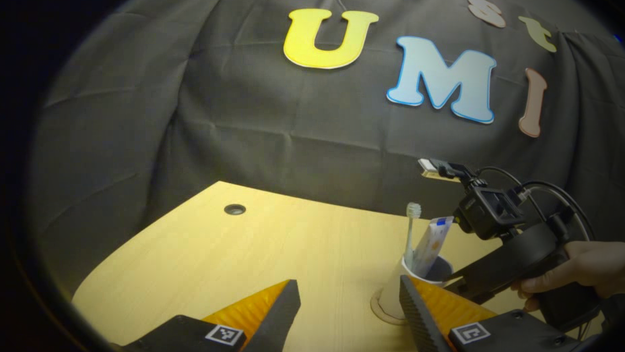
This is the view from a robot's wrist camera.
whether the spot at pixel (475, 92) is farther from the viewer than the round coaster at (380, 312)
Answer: Yes
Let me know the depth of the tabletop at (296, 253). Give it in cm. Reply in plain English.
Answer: 45.7 cm.
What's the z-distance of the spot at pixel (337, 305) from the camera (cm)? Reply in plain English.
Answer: Somewhere near 31.3 cm.
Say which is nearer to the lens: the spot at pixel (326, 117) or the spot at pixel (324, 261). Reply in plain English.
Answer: Looks like the spot at pixel (324, 261).
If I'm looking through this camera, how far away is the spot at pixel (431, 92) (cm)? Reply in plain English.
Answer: Roughly 64.8 cm from the viewpoint.
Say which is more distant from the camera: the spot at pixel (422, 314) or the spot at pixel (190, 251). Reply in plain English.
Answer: My answer is the spot at pixel (190, 251).
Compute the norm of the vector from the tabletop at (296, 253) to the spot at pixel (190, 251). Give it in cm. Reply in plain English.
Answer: Just about 24.6 cm.
